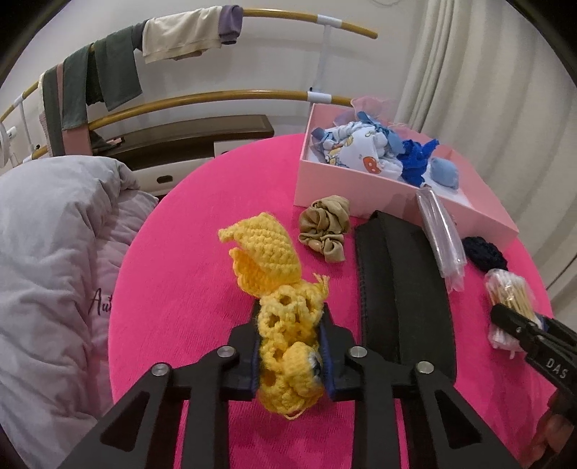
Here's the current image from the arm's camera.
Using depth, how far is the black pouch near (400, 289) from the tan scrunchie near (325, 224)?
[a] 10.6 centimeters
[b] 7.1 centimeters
[b]
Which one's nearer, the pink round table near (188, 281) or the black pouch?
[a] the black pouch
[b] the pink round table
[a]
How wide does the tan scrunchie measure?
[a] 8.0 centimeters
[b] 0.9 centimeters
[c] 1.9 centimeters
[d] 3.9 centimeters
[d]
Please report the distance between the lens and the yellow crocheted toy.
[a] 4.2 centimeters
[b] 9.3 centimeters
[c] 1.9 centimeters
[b]
